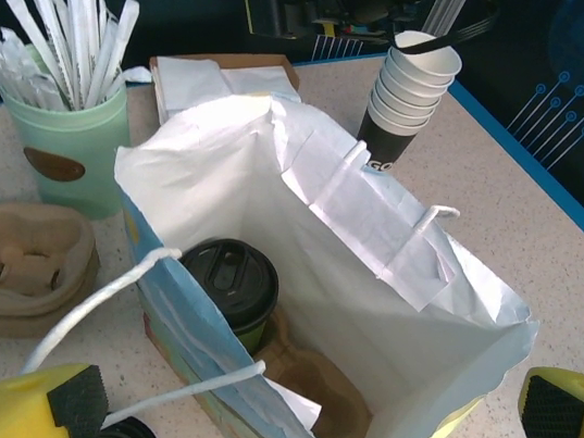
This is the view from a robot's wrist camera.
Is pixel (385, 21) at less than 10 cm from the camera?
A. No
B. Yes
A.
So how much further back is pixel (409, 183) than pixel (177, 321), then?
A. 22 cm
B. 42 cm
B.
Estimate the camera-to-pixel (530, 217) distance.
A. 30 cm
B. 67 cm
B.
